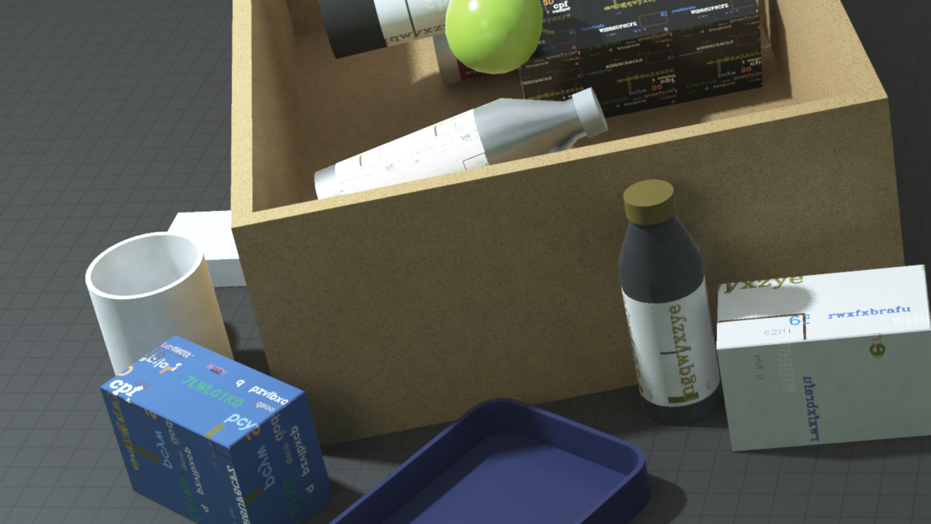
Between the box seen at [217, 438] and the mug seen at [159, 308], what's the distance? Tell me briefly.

Approximately 0.15 m.

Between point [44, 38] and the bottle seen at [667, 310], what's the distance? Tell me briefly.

Approximately 0.88 m.

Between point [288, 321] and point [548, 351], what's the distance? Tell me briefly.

Approximately 0.16 m.

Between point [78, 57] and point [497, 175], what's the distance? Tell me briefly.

Approximately 0.74 m.

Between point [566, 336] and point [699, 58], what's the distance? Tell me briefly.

Approximately 0.35 m.

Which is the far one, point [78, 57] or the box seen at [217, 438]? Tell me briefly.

Point [78, 57] sits farther back.

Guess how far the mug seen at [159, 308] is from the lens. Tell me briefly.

The camera is 1.54 m from the mug seen at [159, 308].

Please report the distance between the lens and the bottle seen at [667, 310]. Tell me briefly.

Roughly 1.43 m.

